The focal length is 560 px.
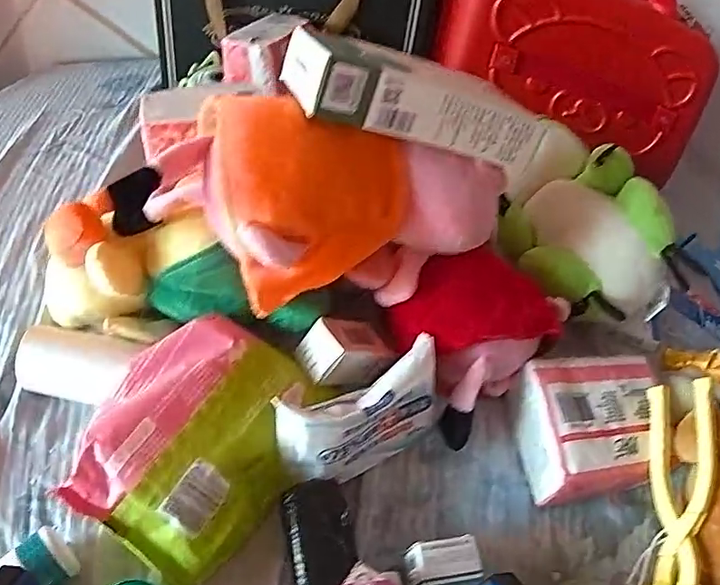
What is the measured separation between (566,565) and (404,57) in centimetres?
33.3

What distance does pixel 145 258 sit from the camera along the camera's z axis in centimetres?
33.0

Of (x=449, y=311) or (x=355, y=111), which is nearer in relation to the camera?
(x=355, y=111)

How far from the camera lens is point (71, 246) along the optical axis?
0.304 m

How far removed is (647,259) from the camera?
1.271 feet

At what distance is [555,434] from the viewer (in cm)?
32.9

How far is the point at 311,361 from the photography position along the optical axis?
340 mm

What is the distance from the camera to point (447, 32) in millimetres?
522

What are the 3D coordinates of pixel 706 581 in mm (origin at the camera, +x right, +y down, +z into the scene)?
(251, 173, 292)

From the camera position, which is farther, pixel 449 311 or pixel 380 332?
pixel 380 332

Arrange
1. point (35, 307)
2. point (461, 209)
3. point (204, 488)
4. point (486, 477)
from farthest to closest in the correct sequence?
point (35, 307)
point (486, 477)
point (461, 209)
point (204, 488)

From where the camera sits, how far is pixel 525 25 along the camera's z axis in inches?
19.06

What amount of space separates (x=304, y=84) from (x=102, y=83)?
467 mm

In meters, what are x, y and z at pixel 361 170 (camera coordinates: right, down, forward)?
(0.002, -0.063, 0.286)

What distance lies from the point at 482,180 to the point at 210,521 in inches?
9.80

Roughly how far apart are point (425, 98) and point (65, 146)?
417 mm

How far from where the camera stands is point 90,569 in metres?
0.265
